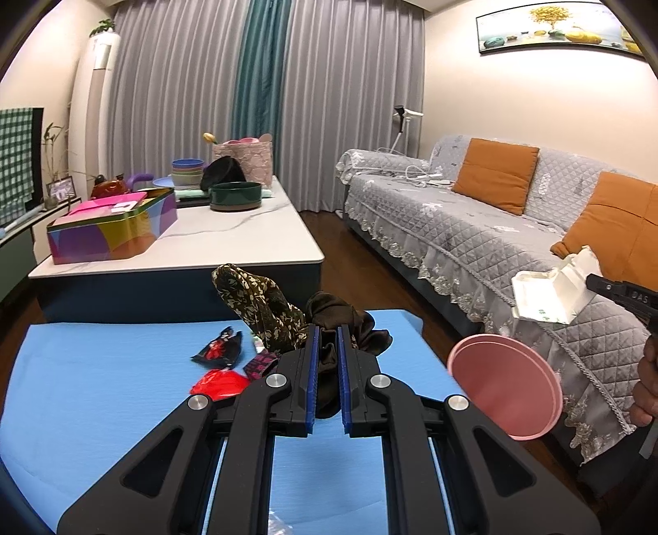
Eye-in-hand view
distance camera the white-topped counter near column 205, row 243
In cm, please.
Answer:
That's 38.5 centimetres.
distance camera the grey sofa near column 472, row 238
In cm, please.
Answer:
I'd estimate 68.5 centimetres.
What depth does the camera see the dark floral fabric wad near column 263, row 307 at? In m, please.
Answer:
About 0.117 metres from the camera.
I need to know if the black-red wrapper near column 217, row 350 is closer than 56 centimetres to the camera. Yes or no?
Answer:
Yes
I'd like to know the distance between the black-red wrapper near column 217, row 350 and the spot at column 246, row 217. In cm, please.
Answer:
Somewhere around 33.0 centimetres.
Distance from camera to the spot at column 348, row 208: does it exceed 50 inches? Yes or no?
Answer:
Yes
